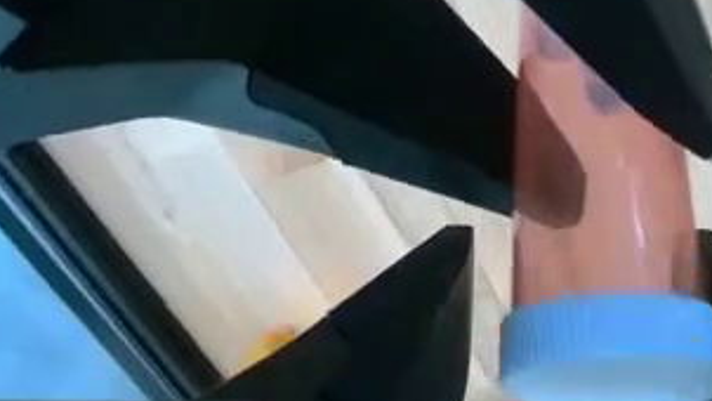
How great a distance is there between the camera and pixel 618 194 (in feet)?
0.286

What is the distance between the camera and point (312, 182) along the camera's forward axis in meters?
0.387

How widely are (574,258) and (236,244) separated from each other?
1.168 ft

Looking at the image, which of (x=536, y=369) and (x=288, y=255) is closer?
(x=536, y=369)

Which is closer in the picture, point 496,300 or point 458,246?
point 458,246

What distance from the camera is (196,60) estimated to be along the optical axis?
0.304 feet

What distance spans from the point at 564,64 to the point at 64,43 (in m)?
0.060

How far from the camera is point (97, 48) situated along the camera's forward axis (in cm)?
8.9

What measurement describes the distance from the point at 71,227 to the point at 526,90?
1.263 feet

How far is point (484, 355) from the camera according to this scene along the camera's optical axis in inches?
16.33

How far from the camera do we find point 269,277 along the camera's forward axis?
0.437m

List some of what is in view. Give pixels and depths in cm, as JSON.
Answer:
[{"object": "white cap", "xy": [618, 355], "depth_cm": 7.9}]

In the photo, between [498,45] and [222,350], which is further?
[222,350]

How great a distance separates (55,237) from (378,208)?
18.4 centimetres

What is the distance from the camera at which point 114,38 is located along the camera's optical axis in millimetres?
90

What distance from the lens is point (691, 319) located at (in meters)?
0.080

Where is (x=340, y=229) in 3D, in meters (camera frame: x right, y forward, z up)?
(-0.006, 0.399, -0.014)

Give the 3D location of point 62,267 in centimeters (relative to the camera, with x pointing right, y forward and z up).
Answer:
(-15.7, 46.2, -3.5)
